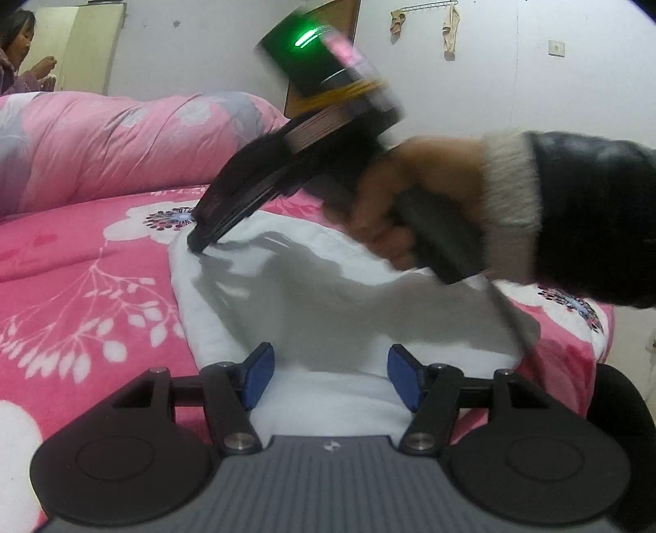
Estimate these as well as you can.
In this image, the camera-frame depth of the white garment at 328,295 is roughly 20.5 cm.
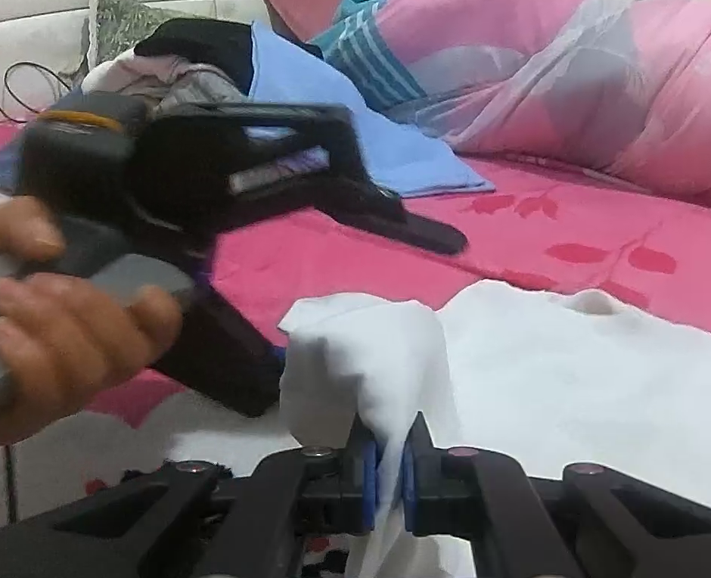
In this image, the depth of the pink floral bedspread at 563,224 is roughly 51.9 cm.
